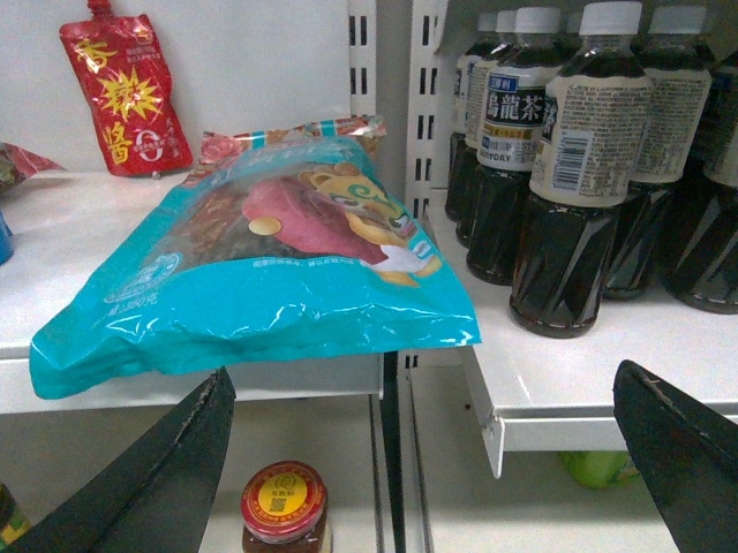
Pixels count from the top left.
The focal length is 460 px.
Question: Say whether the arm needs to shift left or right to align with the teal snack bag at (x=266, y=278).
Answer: left

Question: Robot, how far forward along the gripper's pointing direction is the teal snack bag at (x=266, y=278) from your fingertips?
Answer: 12.9 cm

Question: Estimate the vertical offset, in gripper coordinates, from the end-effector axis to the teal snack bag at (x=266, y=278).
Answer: down by 4.3 cm

